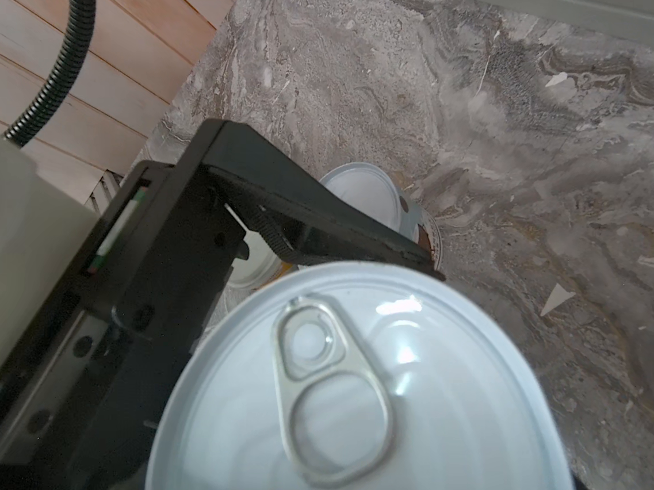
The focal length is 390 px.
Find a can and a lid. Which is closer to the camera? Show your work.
Can: at (358, 182), depth ~ 22.9 cm
Lid: at (403, 471), depth ~ 6.9 cm
Comparison: 6.9 < 22.9
Closer: lid
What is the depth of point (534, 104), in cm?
24.9
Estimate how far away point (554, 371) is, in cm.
19.7
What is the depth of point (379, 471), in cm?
6.9
